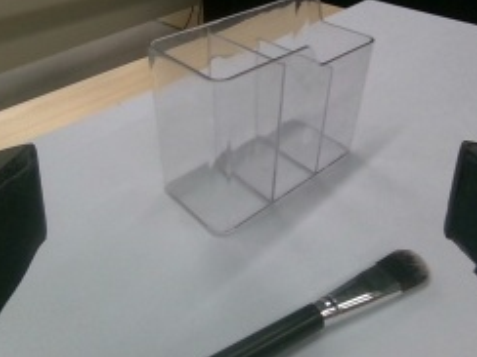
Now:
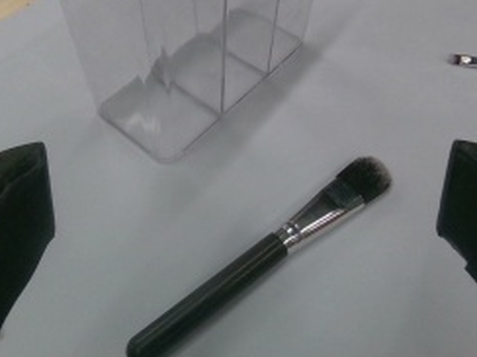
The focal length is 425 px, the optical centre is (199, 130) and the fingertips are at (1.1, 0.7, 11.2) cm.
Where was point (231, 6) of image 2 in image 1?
[286, 117]
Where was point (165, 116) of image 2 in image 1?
[223, 196]
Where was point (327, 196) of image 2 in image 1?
[365, 278]
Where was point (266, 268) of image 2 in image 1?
[301, 336]
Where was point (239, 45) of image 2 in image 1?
[290, 147]
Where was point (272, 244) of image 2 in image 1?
[309, 314]
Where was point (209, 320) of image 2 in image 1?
out of view
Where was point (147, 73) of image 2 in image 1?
[213, 161]
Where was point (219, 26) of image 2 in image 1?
[274, 131]
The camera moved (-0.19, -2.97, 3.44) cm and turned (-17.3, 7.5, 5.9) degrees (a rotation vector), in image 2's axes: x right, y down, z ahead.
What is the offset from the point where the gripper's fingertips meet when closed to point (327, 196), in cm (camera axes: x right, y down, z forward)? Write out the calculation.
Match in image 1: (365, 278)
Lens distortion: small
Without the rotation = (365, 278) rotated by (17.3, -7.5, -5.9) degrees = (304, 128)
Disparity in y = 128 - 196 = -68 px
Pixels from centre = 128 - 130 = -2 px
Depth = (focal length * move down - pixels from centre * move ahead) / disparity = (425 * (-2.97) - (-2) * 3.44) / (-68) = (-1262.25 - (-6.88)) / (-68) = -1255.37 / (-68) = 18.5 cm
Right of the camera = (x - centre x) * depth / focal length = (327 - 199) * 18.5 / 425 = 5.6 cm
Down from the camera = (y - centre y) * depth / focal length = (196 - 130) * 18.5 / 425 = 2.9 cm
Offset = (right, down, depth) - fingertips = (5.6, 2.9, 18.5) - (1.1, 0.7, 11.2) = (4.5, 2.2, 7.3) cm
Would closing now pinch that exact spot? no
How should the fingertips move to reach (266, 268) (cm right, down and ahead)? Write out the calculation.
Match in image 1: (301, 336)
Lens distortion: small
Without the rotation = (301, 336) rotated by (17.3, -7.5, -5.9) degrees = (249, 184)
Disparity in y = 184 - 268 = -84 px
Pixels from centre = 184 - 130 = 54 px
Depth = (focal length * move down - pixels from centre * move ahead) / disparity = (425 * (-2.97) - 54 * 3.44) / (-84) = (-1262.25 - 185.76) / (-84) = -1448.01 / (-84) = 17.2 cm
Right of the camera = (x - centre x) * depth / focal length = (266 - 199) * 17.2 / 425 = 2.7 cm
Down from the camera = (y - centre y) * depth / focal length = (268 - 130) * 17.2 / 425 = 5.6 cm
Offset = (right, down, depth) - fingertips = (2.7, 5.6, 17.2) - (1.1, 0.7, 11.2) = (1.6, 4.9, 6.0) cm
Would closing now pinch that exact spot? no
